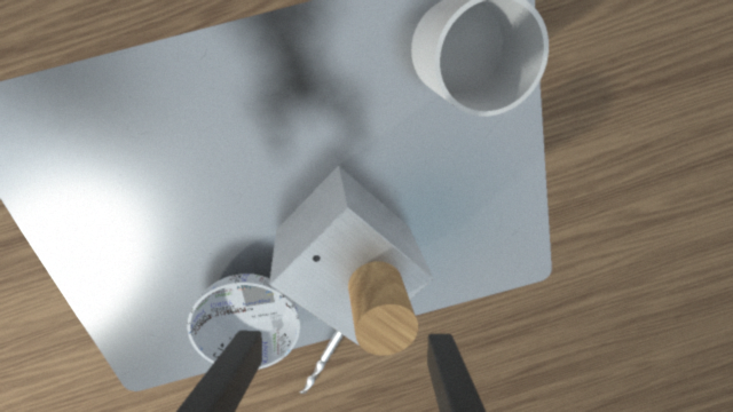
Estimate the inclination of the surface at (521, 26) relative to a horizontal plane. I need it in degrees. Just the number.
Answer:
89
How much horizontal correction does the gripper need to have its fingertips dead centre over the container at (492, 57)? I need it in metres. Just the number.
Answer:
0.125
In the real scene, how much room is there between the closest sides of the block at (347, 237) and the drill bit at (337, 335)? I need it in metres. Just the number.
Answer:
0.038
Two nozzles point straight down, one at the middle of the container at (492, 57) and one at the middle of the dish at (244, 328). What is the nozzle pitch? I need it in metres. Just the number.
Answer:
0.216
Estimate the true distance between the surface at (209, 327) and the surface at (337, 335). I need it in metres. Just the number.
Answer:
0.090
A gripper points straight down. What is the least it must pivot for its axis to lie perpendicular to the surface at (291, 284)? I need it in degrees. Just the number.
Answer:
0
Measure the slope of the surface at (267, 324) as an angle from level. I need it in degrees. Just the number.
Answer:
1
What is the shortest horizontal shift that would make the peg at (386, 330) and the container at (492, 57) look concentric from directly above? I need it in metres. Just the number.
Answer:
0.130
